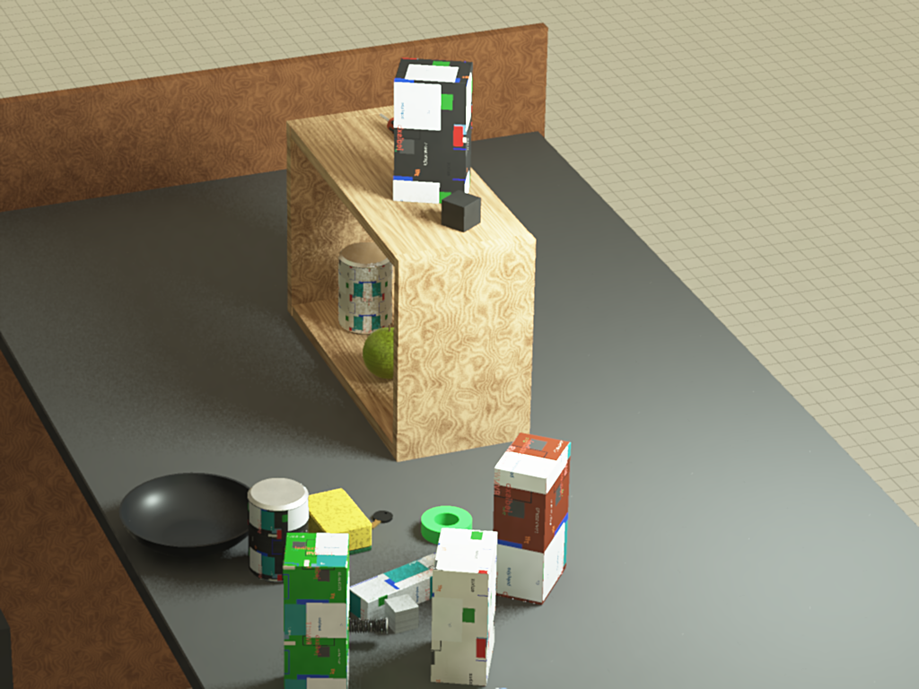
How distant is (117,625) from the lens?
5.480 metres

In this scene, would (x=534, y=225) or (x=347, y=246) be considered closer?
(x=347, y=246)

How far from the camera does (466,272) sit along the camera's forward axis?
4349mm

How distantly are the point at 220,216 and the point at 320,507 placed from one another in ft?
2.981

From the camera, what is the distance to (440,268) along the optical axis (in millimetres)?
4332

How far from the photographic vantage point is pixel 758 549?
4270 millimetres

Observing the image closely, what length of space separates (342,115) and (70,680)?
1265 millimetres

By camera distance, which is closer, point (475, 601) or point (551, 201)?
point (475, 601)

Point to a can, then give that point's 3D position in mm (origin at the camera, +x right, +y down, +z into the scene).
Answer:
(272, 523), at (-227, 217, 4138)

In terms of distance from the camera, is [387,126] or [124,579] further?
[124,579]

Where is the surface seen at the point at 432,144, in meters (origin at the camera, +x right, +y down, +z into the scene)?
(-0.035, -0.258, 4.411)

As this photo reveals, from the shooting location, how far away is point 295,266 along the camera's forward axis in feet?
15.610

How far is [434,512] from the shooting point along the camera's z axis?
14.100 ft

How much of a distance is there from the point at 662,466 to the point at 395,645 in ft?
1.800

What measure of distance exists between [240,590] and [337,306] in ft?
2.360

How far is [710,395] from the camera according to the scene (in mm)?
4615

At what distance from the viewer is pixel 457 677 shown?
3.992m

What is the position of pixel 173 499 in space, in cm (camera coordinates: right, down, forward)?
(-36.1, 19.6, 431.8)
